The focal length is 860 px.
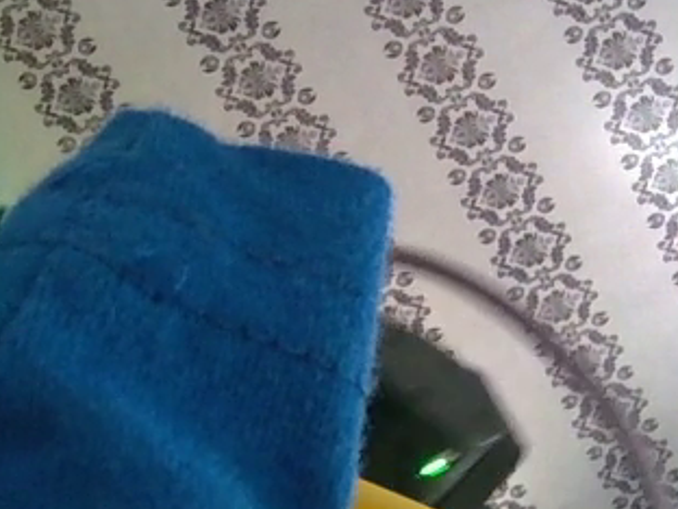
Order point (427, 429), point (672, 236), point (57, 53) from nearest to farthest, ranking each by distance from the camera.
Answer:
point (427, 429), point (57, 53), point (672, 236)

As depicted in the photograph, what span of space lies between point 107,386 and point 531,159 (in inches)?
26.97

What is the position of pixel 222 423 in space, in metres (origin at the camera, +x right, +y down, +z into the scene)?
(-0.009, 0.013, 0.068)

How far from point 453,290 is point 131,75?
32.6 cm

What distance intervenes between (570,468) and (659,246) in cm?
22.1

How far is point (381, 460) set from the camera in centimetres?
28.1

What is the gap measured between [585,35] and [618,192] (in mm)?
136

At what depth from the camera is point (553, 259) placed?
751mm

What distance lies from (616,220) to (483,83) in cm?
16.8

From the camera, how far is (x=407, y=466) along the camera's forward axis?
0.280 meters

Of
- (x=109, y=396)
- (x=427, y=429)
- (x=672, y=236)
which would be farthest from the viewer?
(x=672, y=236)

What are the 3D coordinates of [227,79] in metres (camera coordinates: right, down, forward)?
(-0.090, -0.140, 0.675)

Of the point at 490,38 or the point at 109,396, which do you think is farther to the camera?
the point at 490,38

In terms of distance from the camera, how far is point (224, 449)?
67 millimetres

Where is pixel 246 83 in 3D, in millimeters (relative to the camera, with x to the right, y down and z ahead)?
(-74, -137, 677)

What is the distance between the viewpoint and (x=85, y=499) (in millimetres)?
60

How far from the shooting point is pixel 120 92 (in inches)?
26.33

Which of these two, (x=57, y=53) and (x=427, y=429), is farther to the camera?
(x=57, y=53)

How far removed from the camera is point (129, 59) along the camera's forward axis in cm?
66.2

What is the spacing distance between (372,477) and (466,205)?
1.536ft

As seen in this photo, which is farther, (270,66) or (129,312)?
(270,66)

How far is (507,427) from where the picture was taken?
309mm

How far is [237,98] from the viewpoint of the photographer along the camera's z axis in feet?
2.232
